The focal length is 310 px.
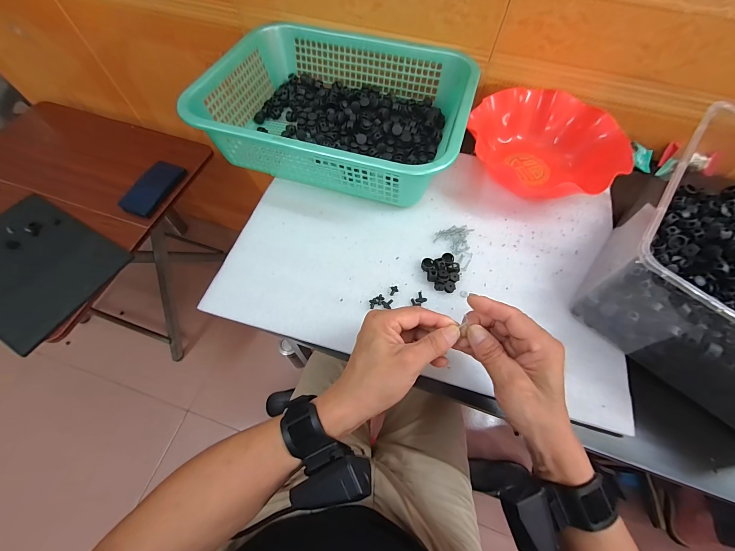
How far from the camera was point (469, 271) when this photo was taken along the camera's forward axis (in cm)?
42.3

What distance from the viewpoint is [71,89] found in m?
0.933

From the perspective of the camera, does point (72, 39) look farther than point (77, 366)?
No

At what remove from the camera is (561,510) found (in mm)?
264

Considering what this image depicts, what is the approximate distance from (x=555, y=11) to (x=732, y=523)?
1.182 meters

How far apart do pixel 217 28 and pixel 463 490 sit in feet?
3.075

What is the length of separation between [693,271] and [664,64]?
314 mm

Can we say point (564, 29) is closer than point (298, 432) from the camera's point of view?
No

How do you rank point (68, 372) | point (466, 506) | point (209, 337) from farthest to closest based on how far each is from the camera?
point (68, 372) > point (209, 337) > point (466, 506)

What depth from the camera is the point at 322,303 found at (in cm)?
40.1

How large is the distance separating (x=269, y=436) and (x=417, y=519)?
0.257 metres

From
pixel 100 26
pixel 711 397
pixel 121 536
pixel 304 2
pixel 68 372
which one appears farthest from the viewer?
pixel 68 372

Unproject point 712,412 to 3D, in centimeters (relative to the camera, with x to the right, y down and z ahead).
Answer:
(37.4, 14.8, 33.8)

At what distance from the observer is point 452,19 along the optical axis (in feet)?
1.562

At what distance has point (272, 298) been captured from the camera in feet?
1.327

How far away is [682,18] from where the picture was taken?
1.326ft

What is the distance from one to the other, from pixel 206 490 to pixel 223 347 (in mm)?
1001

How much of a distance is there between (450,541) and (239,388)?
96.8 centimetres

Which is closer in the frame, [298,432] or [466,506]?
[298,432]

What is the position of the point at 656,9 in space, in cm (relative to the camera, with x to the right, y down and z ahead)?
(37.3, -34.4, 40.3)

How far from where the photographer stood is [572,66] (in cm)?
48.7

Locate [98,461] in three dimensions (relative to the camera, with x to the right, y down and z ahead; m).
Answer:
(-1.270, 0.878, 1.471)

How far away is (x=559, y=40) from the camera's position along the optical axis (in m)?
0.463
